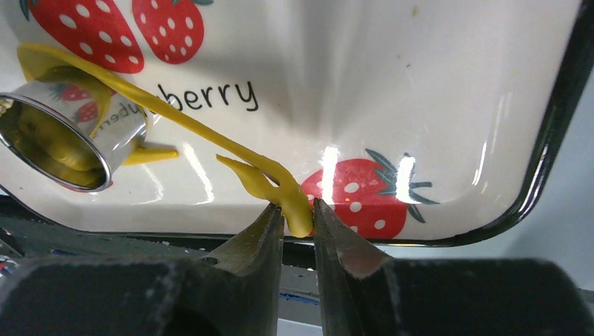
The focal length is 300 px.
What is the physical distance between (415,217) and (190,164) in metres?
0.140

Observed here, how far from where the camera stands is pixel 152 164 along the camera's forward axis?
0.199 metres

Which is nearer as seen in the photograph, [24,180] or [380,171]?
[380,171]

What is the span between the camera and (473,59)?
11.2 cm

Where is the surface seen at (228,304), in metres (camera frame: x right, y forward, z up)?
(-0.011, 0.048, -0.022)

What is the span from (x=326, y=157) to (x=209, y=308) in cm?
12.9

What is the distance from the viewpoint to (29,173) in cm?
23.5

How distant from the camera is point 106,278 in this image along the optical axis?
0.109ft

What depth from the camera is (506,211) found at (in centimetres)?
15.1

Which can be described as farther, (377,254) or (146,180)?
(146,180)

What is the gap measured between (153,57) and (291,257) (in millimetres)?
181

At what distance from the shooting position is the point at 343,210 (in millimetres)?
187

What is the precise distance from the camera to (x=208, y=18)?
4.90 inches

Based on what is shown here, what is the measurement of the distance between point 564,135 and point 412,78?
0.237 ft

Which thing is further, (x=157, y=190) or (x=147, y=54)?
(x=157, y=190)

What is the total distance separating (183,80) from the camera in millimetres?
148

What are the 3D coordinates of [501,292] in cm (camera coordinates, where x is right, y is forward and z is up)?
(2.2, 3.2, -1.3)
